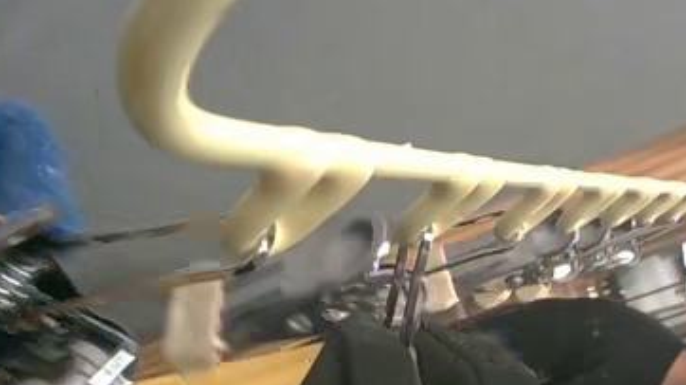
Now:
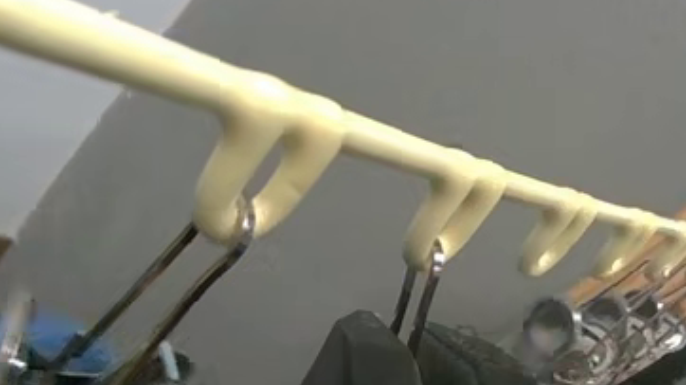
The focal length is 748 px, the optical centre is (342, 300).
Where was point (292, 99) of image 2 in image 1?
moved
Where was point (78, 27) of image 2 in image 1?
moved
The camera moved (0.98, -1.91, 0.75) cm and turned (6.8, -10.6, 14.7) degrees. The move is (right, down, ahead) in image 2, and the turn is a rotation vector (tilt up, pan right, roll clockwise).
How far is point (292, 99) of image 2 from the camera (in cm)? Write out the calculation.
In image 1: it moved, so can't triangulate
Depth by eye ≈ 10.0 cm
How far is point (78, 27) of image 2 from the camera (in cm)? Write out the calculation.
In image 1: it moved, so can't triangulate
Depth by eye ≈ 8.2 cm
